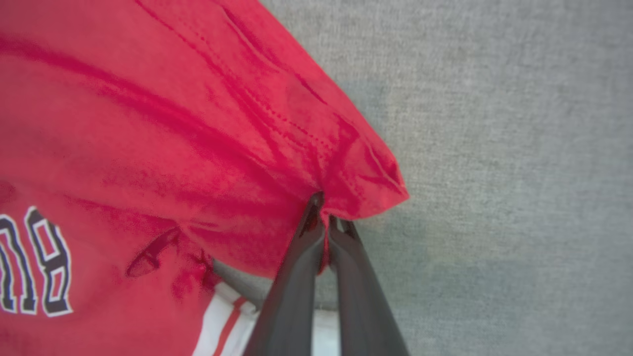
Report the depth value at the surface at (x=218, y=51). 0.086 metres
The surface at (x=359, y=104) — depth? 0.090 metres
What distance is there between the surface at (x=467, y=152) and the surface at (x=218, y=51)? 0.100 metres
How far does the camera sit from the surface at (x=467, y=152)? 0.092 metres
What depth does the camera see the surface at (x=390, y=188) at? 0.094 metres
